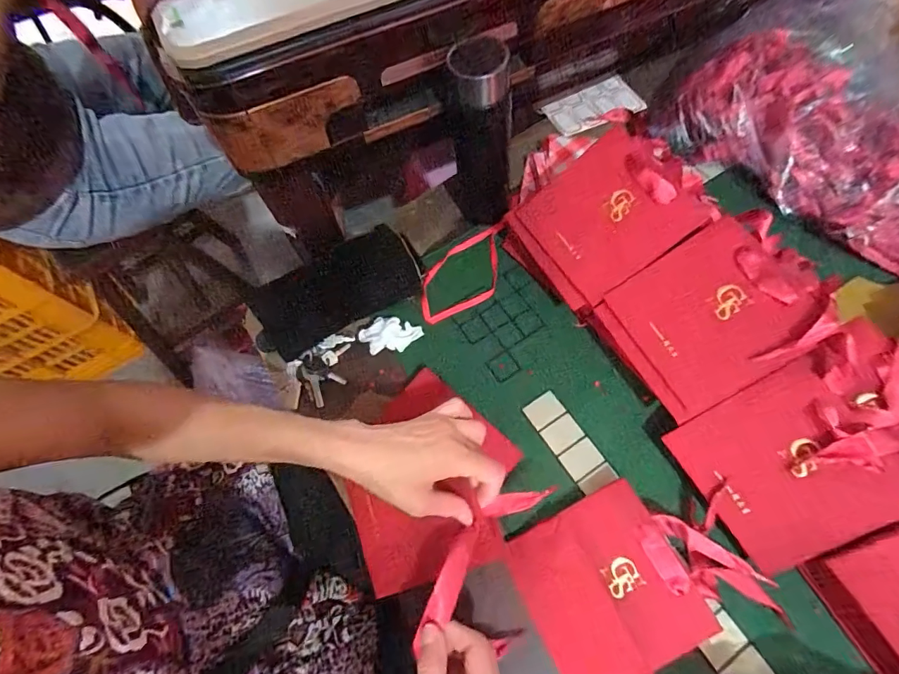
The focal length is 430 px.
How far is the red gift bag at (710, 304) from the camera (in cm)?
42.1
